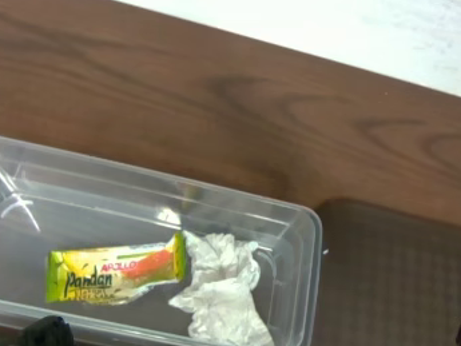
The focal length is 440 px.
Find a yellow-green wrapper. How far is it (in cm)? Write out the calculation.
Pixel: (95, 275)
Edges: (46, 283), (184, 262)
Span in the image = √((184 − 46)² + (283 − 262)²) = 140 px
Real span ≈ 12.8 cm
Depth = focal length × real span / span in the image = 440 × 12.8 / 140 = 40.2 cm
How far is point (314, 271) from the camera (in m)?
0.36
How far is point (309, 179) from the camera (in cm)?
52.8
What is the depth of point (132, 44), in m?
0.57
